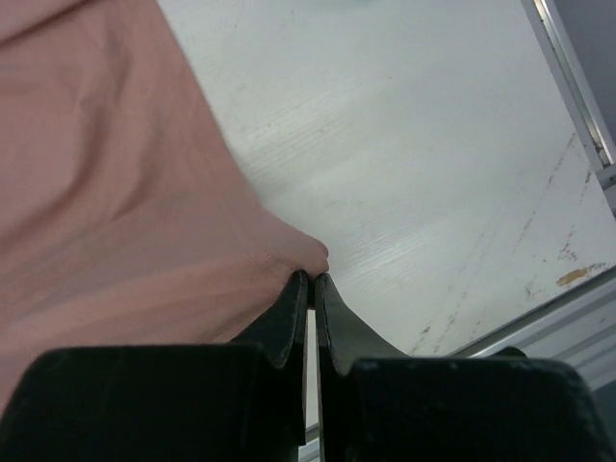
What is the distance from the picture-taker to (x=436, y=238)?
0.34 m

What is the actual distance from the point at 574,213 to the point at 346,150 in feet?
0.71

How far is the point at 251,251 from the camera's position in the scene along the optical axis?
0.31 m

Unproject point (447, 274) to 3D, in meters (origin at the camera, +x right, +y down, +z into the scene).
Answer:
(0.119, 0.034, 0.342)

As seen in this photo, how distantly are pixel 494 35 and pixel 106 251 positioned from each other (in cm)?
38.0

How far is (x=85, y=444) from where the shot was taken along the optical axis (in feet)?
0.10

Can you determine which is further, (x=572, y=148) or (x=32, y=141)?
(x=572, y=148)

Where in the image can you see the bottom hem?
[310, 258]

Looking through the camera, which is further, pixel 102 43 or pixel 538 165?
pixel 538 165

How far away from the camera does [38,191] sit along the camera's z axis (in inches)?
12.10

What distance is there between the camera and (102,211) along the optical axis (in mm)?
314

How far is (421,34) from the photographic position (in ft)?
1.05

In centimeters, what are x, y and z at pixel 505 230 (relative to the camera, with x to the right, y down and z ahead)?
(17.2, -0.6, 34.0)

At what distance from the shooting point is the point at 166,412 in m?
0.03

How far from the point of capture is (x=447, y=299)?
1.130 ft

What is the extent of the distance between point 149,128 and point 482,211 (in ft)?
0.97

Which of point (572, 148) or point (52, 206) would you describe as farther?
point (572, 148)

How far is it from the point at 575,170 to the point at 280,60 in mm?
279
